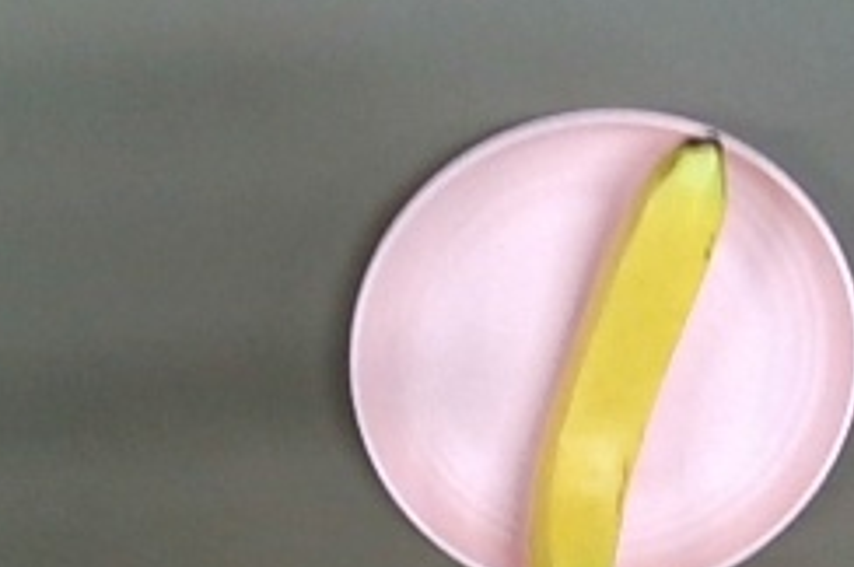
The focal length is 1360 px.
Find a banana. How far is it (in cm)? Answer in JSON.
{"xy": [656, 257], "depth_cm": 49.2}
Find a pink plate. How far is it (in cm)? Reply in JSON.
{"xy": [477, 281], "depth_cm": 52.4}
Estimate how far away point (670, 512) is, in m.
0.559
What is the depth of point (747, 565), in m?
0.580
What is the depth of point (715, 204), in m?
0.484
